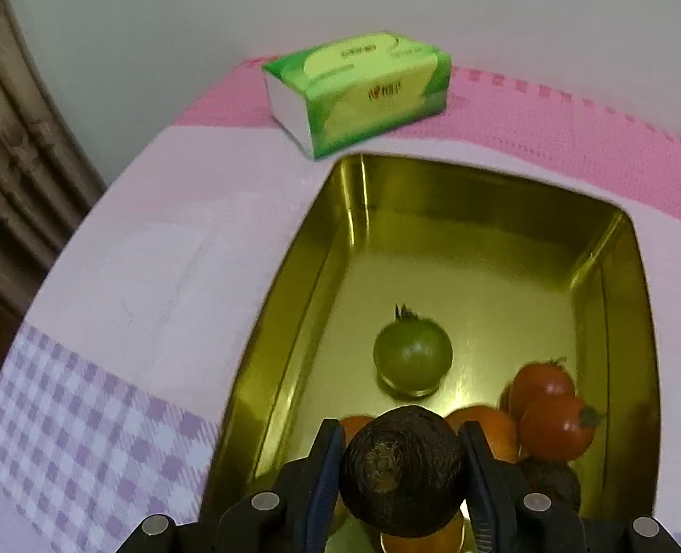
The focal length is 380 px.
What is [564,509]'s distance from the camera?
0.191 feet

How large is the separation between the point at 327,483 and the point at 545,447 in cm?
8.8

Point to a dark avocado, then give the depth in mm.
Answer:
[401,481], 86 mm

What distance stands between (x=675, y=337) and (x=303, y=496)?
0.24 meters

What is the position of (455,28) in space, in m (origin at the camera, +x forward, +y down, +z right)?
(0.329, -0.274, 0.109)

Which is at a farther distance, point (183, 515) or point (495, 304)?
point (495, 304)

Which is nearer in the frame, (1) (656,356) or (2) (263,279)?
(1) (656,356)

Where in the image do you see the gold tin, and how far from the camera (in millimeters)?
(300, 285), 190 millimeters

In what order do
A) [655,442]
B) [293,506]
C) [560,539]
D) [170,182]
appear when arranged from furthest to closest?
1. [170,182]
2. [655,442]
3. [293,506]
4. [560,539]

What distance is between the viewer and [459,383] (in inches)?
6.84

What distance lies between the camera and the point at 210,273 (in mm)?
236

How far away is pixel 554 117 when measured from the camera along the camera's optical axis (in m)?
0.30

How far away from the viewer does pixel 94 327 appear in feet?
0.76

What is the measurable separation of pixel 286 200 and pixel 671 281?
0.28 metres

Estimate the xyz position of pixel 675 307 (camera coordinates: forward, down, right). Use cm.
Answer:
(17.7, 1.2, 22.2)

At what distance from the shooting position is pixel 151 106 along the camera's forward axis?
1.994 feet

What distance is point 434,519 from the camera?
8.3 cm

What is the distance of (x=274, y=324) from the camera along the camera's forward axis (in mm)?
168

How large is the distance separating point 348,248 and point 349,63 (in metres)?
0.15
